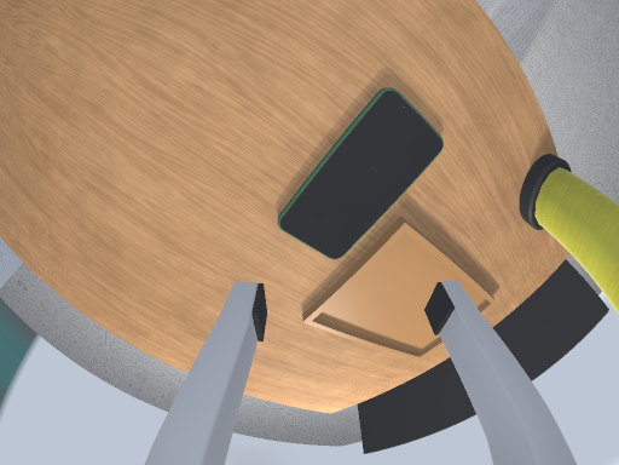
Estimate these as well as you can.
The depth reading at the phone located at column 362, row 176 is 7 inches.
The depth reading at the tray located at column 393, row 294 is 10 inches.
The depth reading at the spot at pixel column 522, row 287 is 11 inches.
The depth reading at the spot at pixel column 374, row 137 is 6 inches.
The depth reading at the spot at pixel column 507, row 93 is 6 inches.
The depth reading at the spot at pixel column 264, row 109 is 6 inches.
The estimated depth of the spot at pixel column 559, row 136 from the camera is 28 inches.
